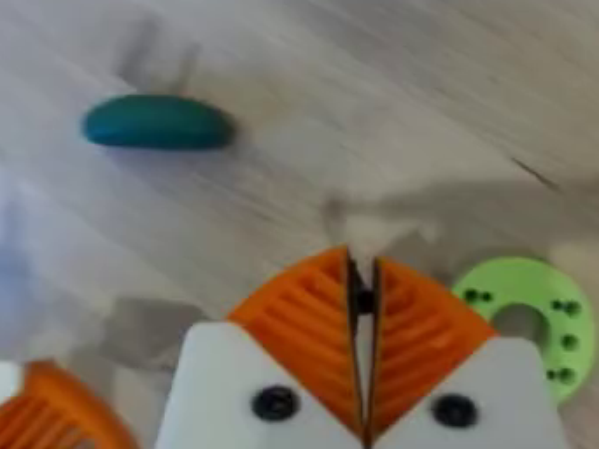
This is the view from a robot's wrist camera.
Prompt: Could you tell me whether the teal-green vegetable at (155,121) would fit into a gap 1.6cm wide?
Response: No

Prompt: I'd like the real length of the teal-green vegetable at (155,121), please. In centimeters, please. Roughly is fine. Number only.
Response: 9

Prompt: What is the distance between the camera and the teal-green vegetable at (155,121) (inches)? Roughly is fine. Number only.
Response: 15

